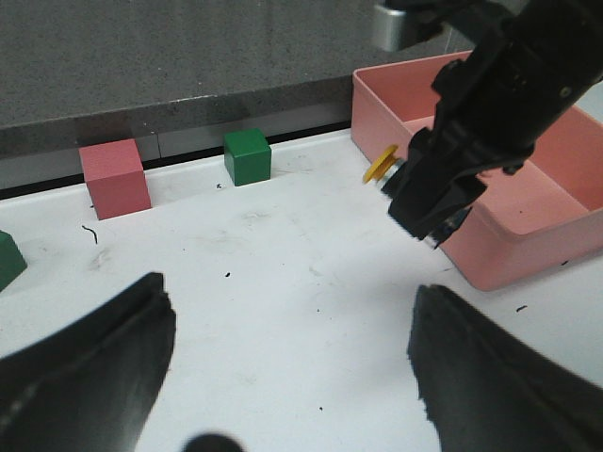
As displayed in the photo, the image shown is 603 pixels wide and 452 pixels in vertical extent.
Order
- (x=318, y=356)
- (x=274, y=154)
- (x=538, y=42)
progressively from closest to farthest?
(x=538, y=42) < (x=318, y=356) < (x=274, y=154)

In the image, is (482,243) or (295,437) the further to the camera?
(482,243)

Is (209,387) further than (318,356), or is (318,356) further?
(318,356)

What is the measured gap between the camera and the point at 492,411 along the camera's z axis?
0.256 ft

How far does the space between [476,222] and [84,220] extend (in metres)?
0.420

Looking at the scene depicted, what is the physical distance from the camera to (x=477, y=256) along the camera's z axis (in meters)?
0.469

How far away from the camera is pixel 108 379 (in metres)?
0.078

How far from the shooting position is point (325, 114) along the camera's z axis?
2.150 ft

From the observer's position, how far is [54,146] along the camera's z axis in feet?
1.698

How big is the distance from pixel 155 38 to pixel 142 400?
2.101 feet

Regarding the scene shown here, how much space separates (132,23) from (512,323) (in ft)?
2.062

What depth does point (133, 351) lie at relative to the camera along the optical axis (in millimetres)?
86

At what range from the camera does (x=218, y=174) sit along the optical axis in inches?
23.33

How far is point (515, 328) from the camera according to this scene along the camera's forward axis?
460 mm

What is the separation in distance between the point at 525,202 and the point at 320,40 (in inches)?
14.21

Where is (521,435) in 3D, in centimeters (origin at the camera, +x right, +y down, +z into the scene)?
(3.3, 3.5, 7.0)

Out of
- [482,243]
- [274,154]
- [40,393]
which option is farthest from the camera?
[274,154]

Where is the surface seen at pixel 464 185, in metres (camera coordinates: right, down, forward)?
(0.098, -0.012, 0.282)

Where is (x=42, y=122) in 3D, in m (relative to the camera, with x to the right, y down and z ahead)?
(-0.274, -0.087, 0.492)

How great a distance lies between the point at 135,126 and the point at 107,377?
50.4 centimetres

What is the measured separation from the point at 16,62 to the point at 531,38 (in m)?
0.583

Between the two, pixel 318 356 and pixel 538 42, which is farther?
pixel 318 356

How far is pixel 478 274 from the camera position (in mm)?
477
